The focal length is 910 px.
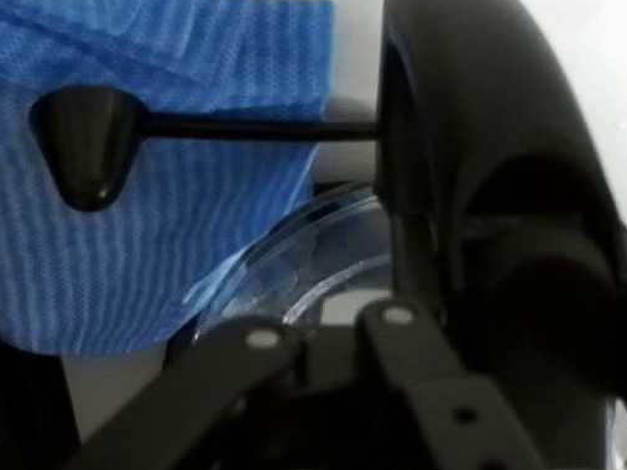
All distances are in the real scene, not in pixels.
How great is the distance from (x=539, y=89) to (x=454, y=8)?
3.1 cm

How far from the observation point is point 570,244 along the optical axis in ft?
0.466

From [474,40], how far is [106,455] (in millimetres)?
106

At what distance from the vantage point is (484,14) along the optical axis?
175 mm

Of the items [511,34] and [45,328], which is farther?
[45,328]

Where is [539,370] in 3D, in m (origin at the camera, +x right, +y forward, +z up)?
(0.035, 0.140, -0.021)

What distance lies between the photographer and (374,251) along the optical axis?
284 mm

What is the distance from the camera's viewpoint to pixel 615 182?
31.4 centimetres

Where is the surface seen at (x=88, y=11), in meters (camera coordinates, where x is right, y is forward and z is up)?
(-0.061, 0.245, 0.061)

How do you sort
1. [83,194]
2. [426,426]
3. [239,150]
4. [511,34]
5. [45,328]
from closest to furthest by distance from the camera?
1. [426,426]
2. [511,34]
3. [83,194]
4. [239,150]
5. [45,328]

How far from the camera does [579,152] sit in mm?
148

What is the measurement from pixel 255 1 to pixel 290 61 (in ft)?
0.066

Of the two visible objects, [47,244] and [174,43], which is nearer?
[174,43]

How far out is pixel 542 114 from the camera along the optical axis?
0.152m

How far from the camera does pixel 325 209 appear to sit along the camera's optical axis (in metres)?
0.296

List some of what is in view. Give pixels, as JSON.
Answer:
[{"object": "glass", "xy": [320, 261]}]

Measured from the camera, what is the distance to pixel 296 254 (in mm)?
291

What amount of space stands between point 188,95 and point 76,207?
0.046 metres
